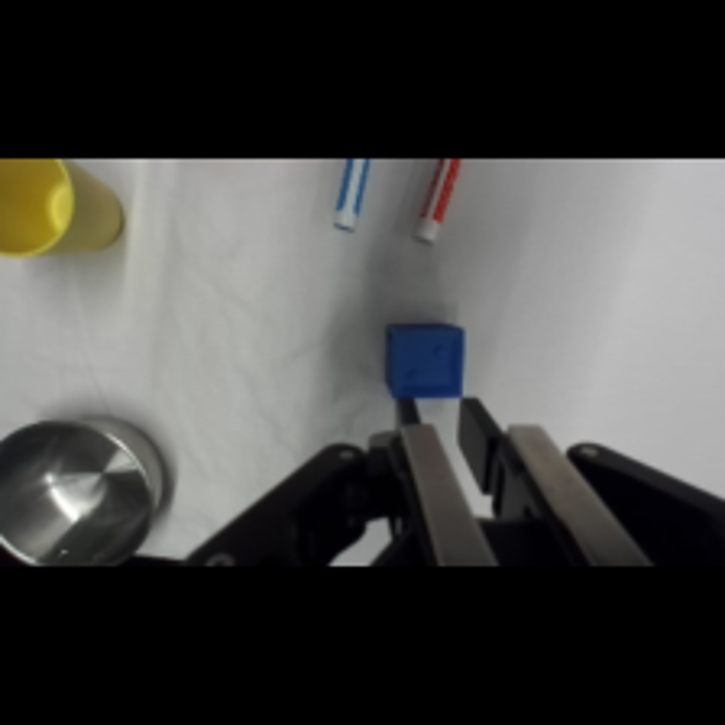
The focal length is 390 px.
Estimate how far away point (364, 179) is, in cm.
31.9
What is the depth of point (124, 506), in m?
0.361
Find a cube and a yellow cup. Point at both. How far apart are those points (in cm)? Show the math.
Cube: at (425, 357), depth ≈ 30.3 cm
Yellow cup: at (50, 208), depth ≈ 30.9 cm
Offset in the image plane ≈ 31.8 cm
Depth offset = 30.9 − 30.3 = 0.6 cm
Distance = √(offset in the image plane² + depth offset²) = √(31.8² + 0.6²) = 31.8 cm
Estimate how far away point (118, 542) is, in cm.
34.5
